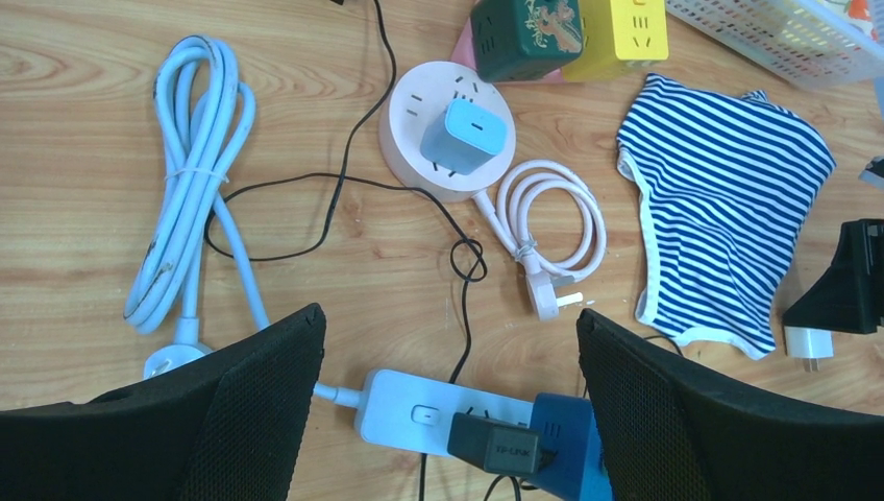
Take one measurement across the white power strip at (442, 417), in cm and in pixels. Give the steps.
Physical size ≈ 4.3 cm
Edges: (434, 454), (450, 384)
Apparent size = √((450 - 434)² + (454 - 384)²) = 72 px
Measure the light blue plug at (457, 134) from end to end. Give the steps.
Physical size ≈ 4.5 cm
Edges: (433, 123), (496, 154)
Apparent size = √((496 - 433)² + (154 - 123)²) = 70 px
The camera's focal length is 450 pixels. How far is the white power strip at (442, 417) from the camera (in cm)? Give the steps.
Depth = focal length · physical size / apparent size = 450 · 4.3 / 72 = 26.9 cm
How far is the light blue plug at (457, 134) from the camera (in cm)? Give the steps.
Depth = focal length · physical size / apparent size = 450 · 4.5 / 70 = 28.9 cm
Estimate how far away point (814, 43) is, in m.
0.47
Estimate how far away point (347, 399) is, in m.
0.27
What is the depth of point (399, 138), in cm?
30.6
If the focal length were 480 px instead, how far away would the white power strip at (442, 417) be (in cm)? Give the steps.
Depth = focal length · physical size / apparent size = 480 · 4.3 / 72 = 28.7 cm
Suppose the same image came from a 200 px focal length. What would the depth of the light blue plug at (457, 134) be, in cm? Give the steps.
Depth = focal length · physical size / apparent size = 200 · 4.5 / 70 = 12.9 cm
